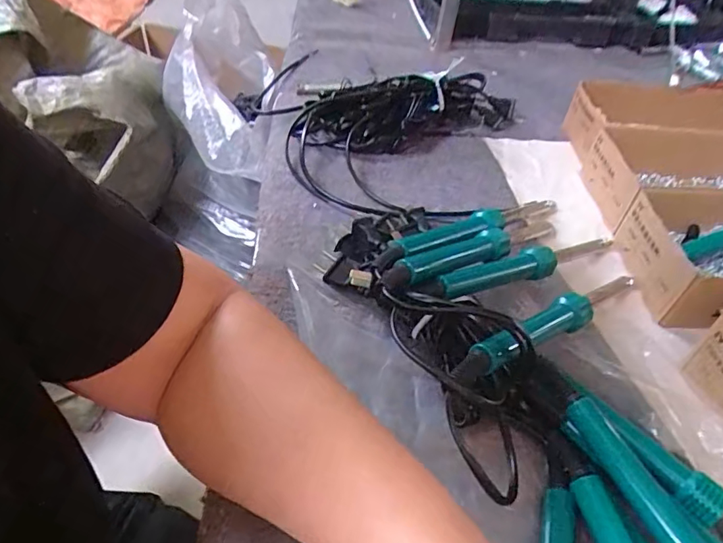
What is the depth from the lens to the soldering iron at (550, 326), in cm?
33.5
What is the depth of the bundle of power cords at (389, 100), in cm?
54.0
